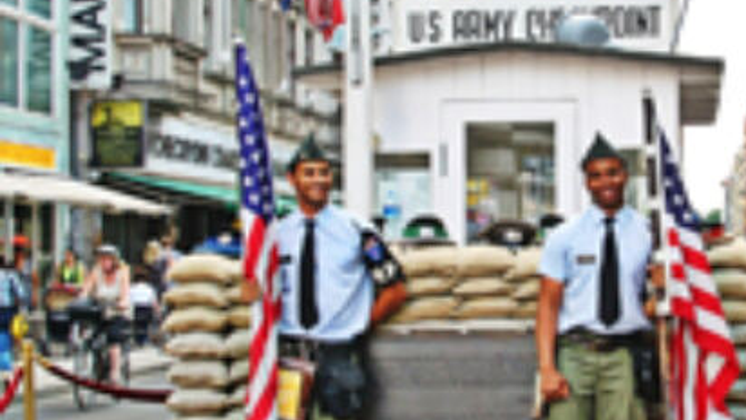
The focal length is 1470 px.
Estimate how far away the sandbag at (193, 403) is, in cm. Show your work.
Endpoints: (166, 402), (228, 402)
Real size ≈ 29.7 cm
Size in pixels = 228 - 166 = 62 px
Distance = focal length × real size / size in pixels = 1470 × 29.7 / 62 = 704.2 cm
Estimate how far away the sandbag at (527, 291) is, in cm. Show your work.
Endpoints: (513, 291), (539, 290)
Real size ≈ 12.4 cm
Size in pixels = √((539 - 513)² + (291 - 290)²) = 26 px
Distance = focal length × real size / size in pixels = 1470 × 12.4 / 26 = 701.1 cm
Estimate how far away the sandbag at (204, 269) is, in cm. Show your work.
Endpoints: (169, 267), (241, 270)
Real size ≈ 34.6 cm
Size in pixels = √((241 - 169)² + (270 - 267)²) = 72 px
Distance = focal length × real size / size in pixels = 1470 × 34.6 / 72 = 706.4 cm
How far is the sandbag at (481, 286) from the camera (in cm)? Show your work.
Endpoints: (452, 289), (510, 286)
Real size ≈ 27.7 cm
Size in pixels = √((510 - 452)² + (289 - 286)²) = 58 px
Distance = focal length × real size / size in pixels = 1470 × 27.7 / 58 = 702.1 cm
